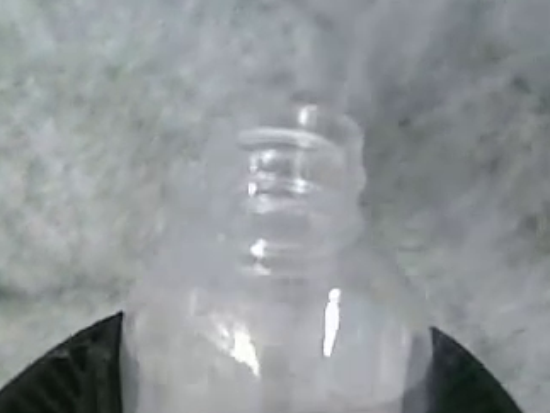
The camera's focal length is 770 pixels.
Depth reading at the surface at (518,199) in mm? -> 148
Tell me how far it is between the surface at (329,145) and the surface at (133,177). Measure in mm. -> 38
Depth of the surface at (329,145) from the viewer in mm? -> 139
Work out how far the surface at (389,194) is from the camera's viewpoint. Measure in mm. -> 147
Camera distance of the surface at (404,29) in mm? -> 133
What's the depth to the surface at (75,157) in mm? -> 144
